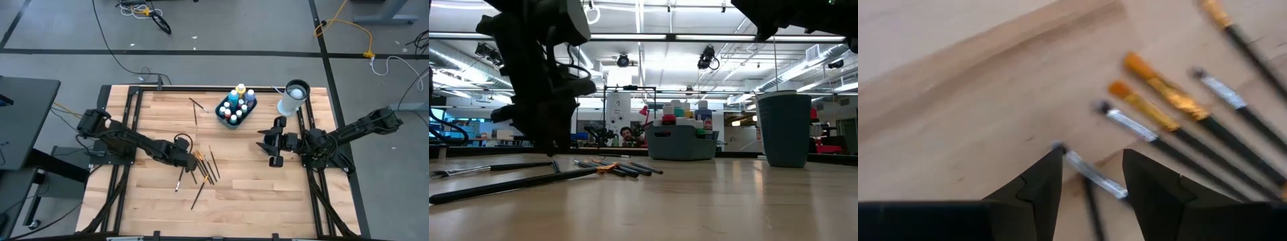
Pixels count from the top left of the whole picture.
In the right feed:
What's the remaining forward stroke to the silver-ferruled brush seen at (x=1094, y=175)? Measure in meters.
0.015 meters

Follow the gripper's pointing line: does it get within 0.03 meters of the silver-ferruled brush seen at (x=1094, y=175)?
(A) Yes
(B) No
A

